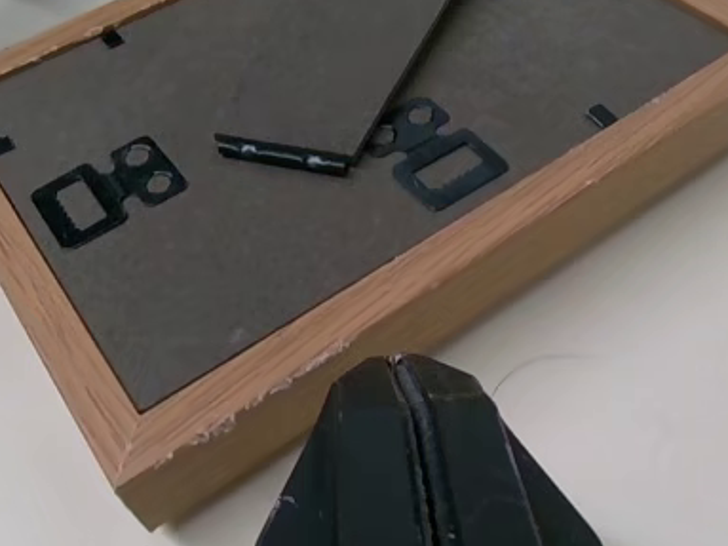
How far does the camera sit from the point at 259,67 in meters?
0.164

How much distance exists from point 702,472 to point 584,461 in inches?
0.83

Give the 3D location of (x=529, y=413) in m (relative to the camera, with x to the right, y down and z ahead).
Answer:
(0.032, 0.027, 0.144)

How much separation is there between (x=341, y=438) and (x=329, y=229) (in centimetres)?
7.3

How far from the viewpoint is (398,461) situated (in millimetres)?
69

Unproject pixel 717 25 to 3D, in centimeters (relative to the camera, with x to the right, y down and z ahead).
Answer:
(7.9, -5.5, 17.3)

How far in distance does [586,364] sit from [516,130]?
50mm

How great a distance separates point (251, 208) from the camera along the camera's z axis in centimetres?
14.4

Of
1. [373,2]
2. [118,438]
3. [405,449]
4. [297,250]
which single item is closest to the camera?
[405,449]

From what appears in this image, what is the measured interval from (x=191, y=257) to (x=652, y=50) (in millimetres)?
111

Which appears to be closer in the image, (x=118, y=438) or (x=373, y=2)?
(x=118, y=438)

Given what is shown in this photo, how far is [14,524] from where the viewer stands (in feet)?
0.433

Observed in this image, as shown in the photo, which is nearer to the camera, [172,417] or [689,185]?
[172,417]

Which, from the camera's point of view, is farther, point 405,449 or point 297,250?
point 297,250

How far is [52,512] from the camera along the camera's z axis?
133 millimetres

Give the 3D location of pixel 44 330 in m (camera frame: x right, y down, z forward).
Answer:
(-0.056, 0.010, 0.126)

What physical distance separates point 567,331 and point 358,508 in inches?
3.96

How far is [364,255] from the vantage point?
0.448 ft

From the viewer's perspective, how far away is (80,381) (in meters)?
0.120

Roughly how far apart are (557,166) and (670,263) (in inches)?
1.50

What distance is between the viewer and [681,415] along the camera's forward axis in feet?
0.468

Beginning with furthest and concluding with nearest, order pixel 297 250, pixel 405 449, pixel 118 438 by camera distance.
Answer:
1. pixel 297 250
2. pixel 118 438
3. pixel 405 449

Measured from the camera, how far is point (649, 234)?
0.170m
